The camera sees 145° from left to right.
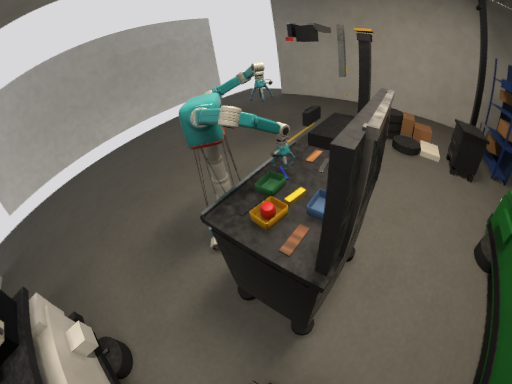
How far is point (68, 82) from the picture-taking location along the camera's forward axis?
14.103ft

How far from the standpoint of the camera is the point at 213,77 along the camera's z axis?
30.851 feet

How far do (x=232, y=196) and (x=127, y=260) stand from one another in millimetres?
1767

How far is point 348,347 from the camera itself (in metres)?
1.041

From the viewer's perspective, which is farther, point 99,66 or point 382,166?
point 99,66

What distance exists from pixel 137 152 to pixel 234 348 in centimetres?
488.0

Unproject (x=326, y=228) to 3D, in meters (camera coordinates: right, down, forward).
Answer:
(0.185, 0.096, 0.504)

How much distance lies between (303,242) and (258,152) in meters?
2.786

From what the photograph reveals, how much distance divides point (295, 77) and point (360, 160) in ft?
23.821

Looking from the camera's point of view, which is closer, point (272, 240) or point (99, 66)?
point (272, 240)

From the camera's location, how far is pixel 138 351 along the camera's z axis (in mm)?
1117

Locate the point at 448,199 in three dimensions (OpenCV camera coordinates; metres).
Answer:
(2.629, 0.102, 1.881)

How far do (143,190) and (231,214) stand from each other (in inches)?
106.47

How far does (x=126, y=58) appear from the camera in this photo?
18.768 ft

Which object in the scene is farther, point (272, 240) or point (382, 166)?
point (382, 166)

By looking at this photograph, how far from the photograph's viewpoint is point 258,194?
104.5 cm

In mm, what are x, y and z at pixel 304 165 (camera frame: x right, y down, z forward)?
(295, -161, 1202)

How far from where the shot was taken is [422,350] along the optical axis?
2.654 ft

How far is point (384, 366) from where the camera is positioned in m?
0.838

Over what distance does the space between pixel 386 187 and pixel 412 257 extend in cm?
108.7

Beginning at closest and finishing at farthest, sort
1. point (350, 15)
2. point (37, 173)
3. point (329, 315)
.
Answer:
point (329, 315)
point (350, 15)
point (37, 173)

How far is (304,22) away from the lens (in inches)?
189.39

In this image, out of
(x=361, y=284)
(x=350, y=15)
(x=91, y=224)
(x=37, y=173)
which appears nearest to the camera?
(x=361, y=284)
